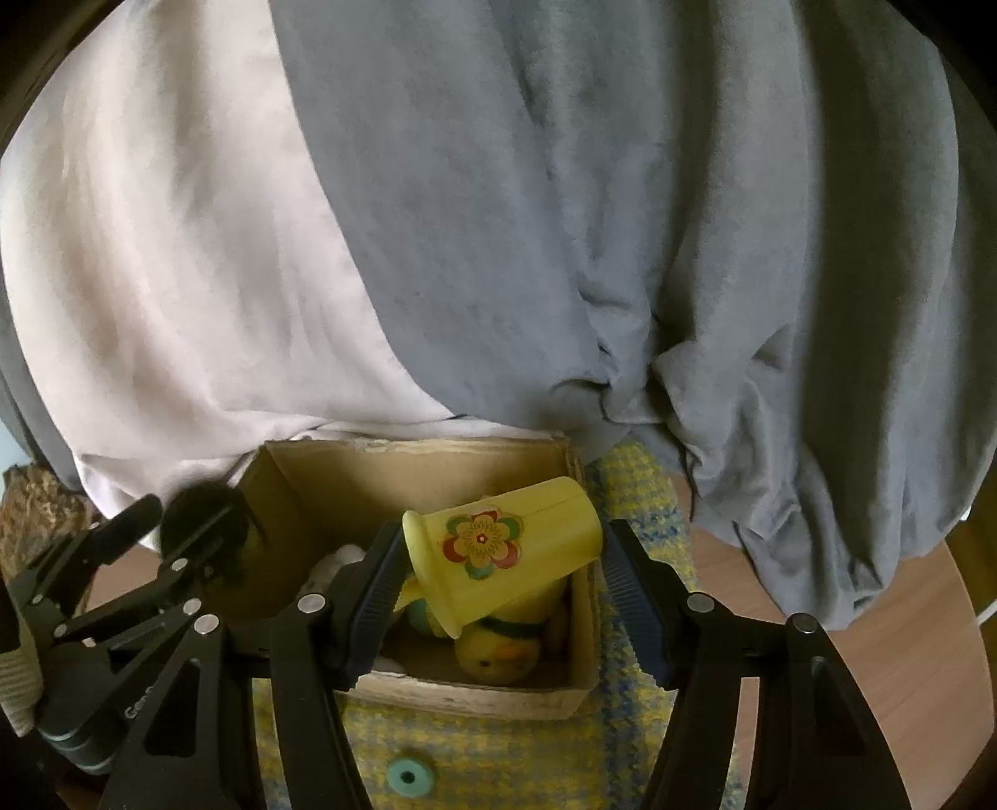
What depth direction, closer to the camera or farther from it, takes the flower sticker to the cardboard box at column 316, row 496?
farther
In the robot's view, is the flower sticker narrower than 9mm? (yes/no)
no
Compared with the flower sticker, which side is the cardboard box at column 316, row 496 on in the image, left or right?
left
